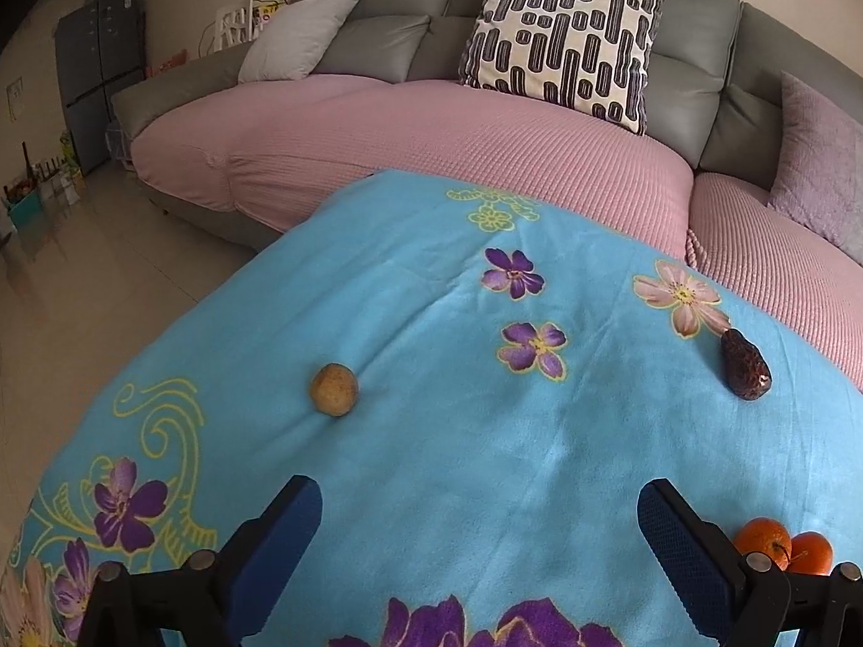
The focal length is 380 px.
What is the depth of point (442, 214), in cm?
28.4
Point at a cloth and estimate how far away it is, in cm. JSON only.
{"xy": [471, 425], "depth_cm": 18.0}
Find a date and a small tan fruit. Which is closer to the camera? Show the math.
Date: pixel (745, 364), depth ~ 20.0 cm
Small tan fruit: pixel (333, 389), depth ~ 16.6 cm
Depths: 16.6 < 20.0
Closer to the camera: small tan fruit
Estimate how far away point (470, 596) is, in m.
0.131
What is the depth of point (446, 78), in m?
0.756
